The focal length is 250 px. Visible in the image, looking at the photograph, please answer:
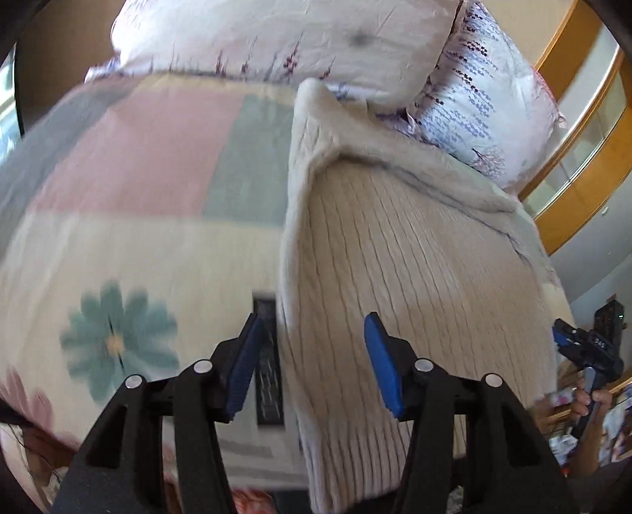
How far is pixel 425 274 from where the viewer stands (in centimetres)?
19.0

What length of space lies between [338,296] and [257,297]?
4.7cm

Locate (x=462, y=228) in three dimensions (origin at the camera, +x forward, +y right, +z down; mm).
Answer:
(276, 188, -37)

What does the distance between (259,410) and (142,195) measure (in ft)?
0.517

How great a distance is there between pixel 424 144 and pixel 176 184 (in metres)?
0.431

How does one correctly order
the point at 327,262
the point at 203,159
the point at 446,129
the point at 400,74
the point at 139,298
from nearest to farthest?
the point at 139,298, the point at 327,262, the point at 203,159, the point at 400,74, the point at 446,129

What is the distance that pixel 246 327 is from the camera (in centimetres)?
9.8

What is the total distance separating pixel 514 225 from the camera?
0.397m

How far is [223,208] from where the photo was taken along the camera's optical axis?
160mm

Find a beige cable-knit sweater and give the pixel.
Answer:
(405, 270)

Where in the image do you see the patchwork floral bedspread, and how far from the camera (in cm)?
[128, 221], 12.6 cm

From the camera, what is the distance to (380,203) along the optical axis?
222mm

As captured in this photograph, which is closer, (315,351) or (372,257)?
(315,351)

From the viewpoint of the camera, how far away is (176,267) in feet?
0.413

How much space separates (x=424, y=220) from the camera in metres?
0.240

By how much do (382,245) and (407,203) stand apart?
86 mm

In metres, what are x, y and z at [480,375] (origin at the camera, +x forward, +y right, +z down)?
(0.153, 0.136, 0.097)

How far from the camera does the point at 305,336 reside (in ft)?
0.398

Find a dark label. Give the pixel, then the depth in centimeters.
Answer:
(268, 366), 11.6 centimeters

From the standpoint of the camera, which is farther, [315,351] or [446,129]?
[446,129]
